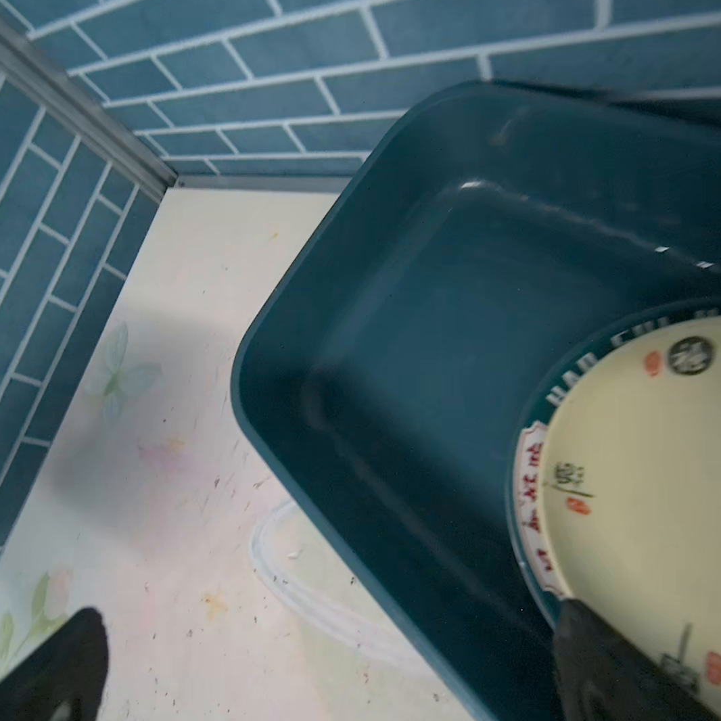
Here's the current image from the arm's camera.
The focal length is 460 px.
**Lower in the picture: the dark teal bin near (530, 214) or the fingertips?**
In the picture, the fingertips appear lower than the dark teal bin near (530, 214).

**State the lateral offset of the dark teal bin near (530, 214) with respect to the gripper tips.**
5.4 inches right to line up with the dark teal bin near (530, 214).

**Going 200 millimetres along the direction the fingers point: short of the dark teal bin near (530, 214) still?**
yep

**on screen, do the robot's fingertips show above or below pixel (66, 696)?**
In the photo, the robot's fingertips are above pixel (66, 696).

